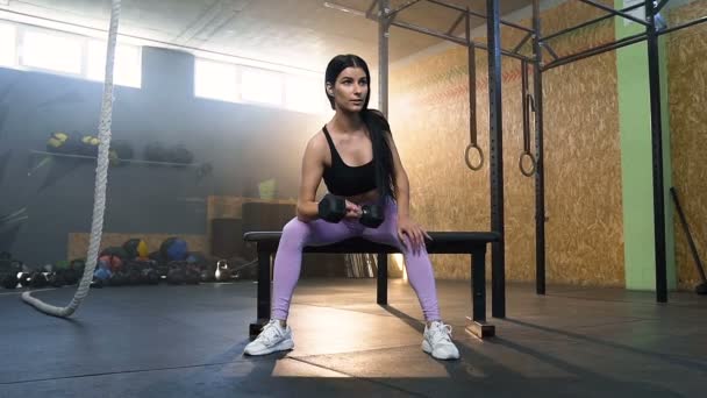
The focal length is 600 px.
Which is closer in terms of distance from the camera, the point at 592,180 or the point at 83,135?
the point at 592,180

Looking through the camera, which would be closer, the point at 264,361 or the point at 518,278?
the point at 264,361

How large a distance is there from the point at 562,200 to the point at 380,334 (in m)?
3.66

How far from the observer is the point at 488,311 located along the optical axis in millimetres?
3164

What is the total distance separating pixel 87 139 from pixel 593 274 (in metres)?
5.42

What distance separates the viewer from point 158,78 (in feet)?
24.0

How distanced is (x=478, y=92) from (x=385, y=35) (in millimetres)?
2801

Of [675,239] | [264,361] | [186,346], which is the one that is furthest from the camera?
[675,239]

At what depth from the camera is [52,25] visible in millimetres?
6637

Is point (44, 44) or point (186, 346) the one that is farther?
point (44, 44)

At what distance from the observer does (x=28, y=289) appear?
16.9ft

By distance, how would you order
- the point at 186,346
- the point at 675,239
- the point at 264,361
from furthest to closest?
the point at 675,239 → the point at 186,346 → the point at 264,361

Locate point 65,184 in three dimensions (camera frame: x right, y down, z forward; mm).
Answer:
(-3239, -164, 6734)

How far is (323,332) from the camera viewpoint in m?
2.29

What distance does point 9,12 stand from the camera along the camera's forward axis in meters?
6.31

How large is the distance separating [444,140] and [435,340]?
5.21 meters

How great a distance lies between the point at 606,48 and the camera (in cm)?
395

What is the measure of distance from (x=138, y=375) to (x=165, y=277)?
4.59 m

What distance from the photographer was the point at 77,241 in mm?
6676

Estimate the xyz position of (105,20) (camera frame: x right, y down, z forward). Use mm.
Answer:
(-2706, -1946, 6523)

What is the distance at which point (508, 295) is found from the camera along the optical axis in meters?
4.18

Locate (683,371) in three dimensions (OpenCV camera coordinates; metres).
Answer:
(0.83, 0.43, 1.50)

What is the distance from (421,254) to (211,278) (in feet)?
15.2
